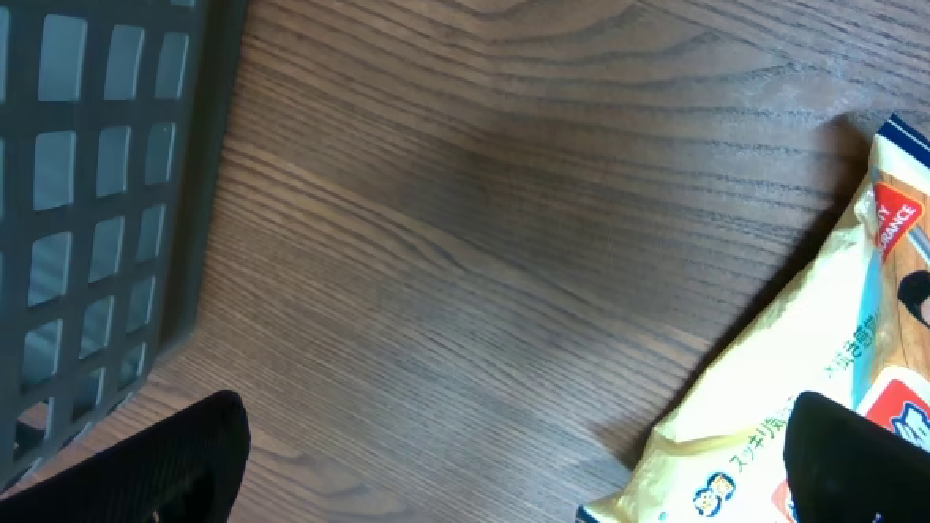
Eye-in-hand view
1. How far does the hand need to go straight ahead to be even with the packet?
[A] 83 millimeters [B] 117 millimeters
A
2. left or right of the gripper, the packet?
[A] left [B] right
B
